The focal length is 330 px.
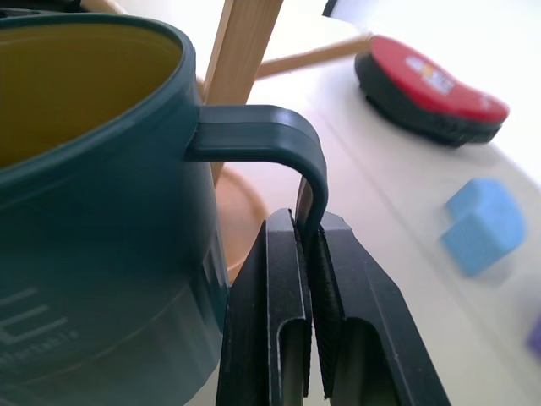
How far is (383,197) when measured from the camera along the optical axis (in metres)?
0.360

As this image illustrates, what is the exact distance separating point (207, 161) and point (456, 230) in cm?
32.1

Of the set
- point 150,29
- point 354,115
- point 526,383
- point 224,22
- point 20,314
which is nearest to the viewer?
point 20,314

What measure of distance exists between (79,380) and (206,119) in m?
0.064

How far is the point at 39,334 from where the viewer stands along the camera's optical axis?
61mm

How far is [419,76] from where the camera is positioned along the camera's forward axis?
1.536ft

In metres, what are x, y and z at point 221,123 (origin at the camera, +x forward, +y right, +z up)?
(0.067, -0.009, 0.016)

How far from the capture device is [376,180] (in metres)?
0.376

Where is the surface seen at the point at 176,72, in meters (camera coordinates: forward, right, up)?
(0.060, -0.016, 0.024)

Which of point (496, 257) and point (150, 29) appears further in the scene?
point (496, 257)

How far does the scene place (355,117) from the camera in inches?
18.05

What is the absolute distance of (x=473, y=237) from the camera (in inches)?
12.07

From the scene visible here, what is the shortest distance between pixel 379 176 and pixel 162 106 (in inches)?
14.21

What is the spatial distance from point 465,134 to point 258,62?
1.358 ft

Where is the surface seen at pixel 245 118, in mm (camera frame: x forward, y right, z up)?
(68, -4, 17)

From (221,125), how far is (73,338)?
5.1cm

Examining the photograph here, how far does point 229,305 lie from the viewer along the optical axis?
6.4 cm

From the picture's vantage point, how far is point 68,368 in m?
0.070

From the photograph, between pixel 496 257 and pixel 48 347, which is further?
pixel 496 257

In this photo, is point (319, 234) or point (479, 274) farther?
point (479, 274)

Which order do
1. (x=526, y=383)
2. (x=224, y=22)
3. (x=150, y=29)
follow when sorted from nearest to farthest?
(x=150, y=29) < (x=224, y=22) < (x=526, y=383)

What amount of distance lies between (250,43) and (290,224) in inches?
4.03

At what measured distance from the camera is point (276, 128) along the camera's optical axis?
6.6 cm
